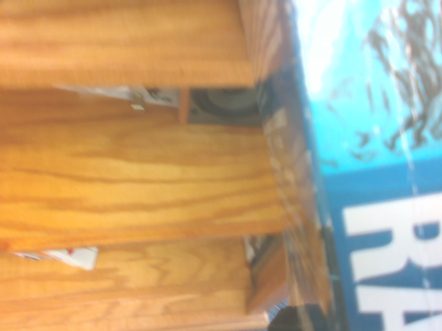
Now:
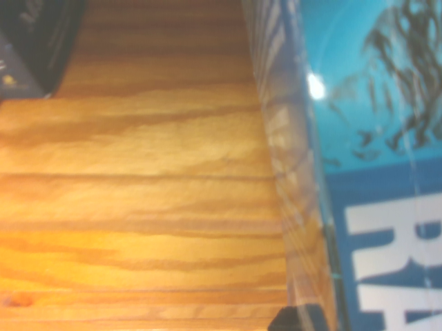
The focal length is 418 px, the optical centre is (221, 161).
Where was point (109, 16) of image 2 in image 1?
out of view
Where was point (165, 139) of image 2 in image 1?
[134, 22]
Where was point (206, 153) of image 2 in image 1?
[165, 31]
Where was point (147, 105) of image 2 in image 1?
[119, 0]
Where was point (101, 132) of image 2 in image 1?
[86, 16]
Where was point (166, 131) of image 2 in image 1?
[134, 16]
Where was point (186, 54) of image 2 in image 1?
out of view
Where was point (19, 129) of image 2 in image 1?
[25, 14]
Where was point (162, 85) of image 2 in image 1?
out of view
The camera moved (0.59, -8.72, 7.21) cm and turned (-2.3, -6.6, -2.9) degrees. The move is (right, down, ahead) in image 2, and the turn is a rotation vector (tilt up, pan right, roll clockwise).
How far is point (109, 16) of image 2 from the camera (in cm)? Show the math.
In image 1: out of view, so can't triangulate
Estimated depth: about 20.9 cm
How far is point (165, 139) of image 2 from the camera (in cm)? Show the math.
In image 1: (134, 22)
Lens distortion: small
Corrected for the turn = (134, 22) rotated by (2.3, 6.6, 2.9) degrees = (190, 2)
Parallax in y = 2 - 139 = -137 px
Pixels from centre = 2 - 161 = -159 px
Depth = (focal length * move down - pixels from centre * move ahead) / parallax = (418 * (-8.72) - (-159) * 7.21) / (-137) = (-3644.96 - (-1146.39)) / (-137) = -2498.57 / (-137) = 18.2 cm
